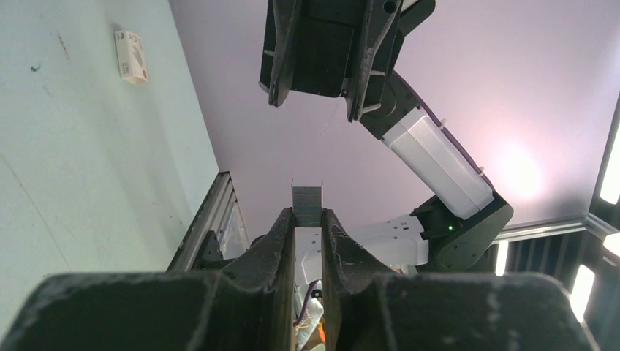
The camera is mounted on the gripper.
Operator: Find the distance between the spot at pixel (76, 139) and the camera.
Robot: 0.276 m, roughly.
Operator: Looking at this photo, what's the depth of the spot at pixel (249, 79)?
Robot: It's 0.653 m away.
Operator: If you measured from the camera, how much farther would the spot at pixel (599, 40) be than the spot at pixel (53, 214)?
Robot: 0.392 m behind.
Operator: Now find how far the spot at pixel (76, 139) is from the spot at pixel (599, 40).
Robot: I'd say 0.901 m.
